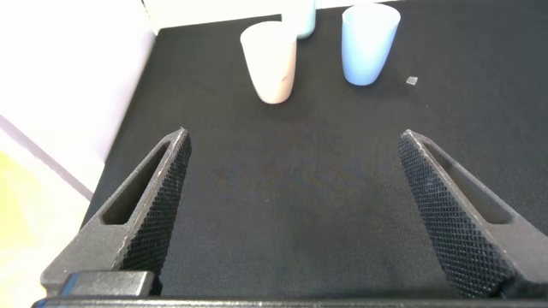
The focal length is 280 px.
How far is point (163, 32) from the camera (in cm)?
65.7
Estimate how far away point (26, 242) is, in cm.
30.7
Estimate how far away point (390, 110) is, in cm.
40.8
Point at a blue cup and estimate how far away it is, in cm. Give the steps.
Position in the image: (370, 20)
Edge pixels: (341, 43), (390, 45)
Size in the image = √((390 − 341)² + (45 − 43)²) = 49 px
Real size ≈ 6.8 cm
Depth = focal length × real size ÷ size in the image = 280 × 6.8 ÷ 49 = 38.9 cm
